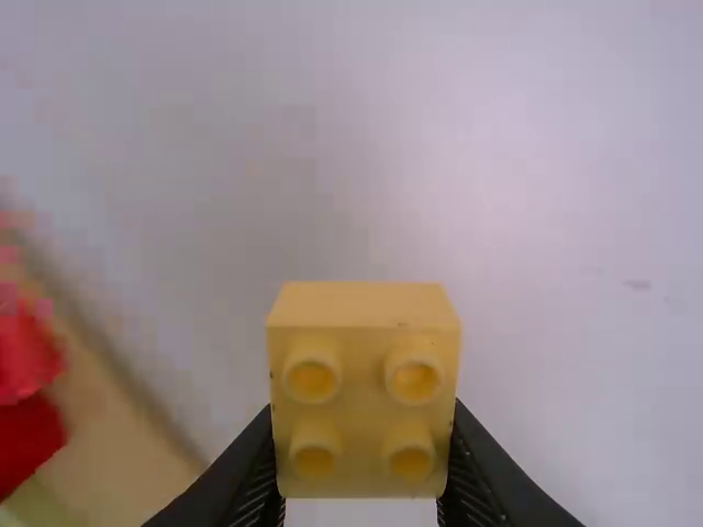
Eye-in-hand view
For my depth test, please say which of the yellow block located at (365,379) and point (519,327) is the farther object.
point (519,327)
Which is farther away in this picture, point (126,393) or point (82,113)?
point (126,393)
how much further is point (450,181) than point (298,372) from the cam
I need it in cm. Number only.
8.1
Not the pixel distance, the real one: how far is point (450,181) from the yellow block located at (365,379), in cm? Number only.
9.9
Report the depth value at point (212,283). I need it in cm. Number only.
16.1
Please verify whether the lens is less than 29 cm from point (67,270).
Yes
